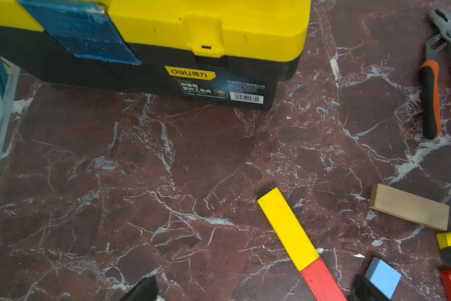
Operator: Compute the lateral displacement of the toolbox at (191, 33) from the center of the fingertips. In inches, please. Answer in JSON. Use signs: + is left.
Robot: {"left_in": 1.8}
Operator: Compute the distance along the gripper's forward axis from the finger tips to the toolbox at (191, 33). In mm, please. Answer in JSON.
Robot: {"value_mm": 128}
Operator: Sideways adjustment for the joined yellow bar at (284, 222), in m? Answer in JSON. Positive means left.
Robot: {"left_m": -0.038}
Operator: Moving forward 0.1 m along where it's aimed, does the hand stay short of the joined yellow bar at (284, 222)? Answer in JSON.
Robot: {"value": true}
